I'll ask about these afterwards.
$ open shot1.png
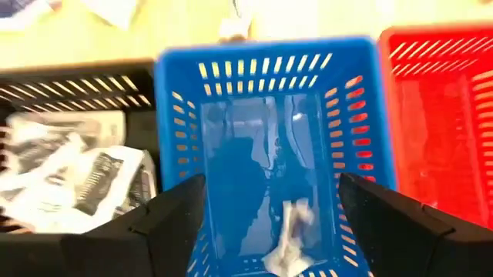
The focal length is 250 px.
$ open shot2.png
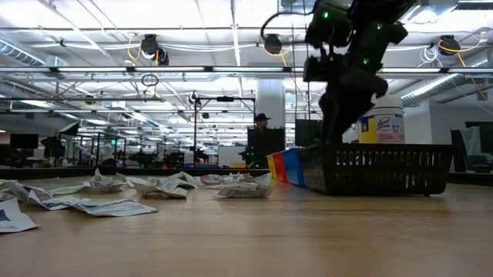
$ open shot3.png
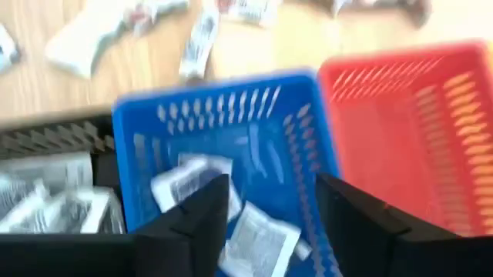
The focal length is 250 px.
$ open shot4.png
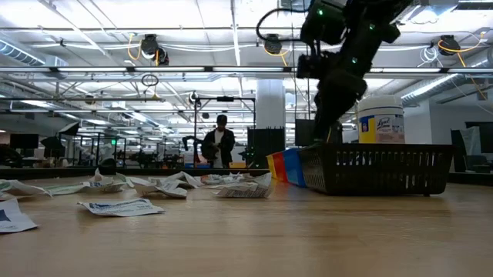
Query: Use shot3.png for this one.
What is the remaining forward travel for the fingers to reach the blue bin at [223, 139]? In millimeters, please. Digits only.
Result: 77
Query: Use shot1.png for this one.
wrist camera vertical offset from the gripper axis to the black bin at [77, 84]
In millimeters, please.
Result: 37 up
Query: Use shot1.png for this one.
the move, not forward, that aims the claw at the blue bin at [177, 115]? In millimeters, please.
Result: 47 to the left / 22 up
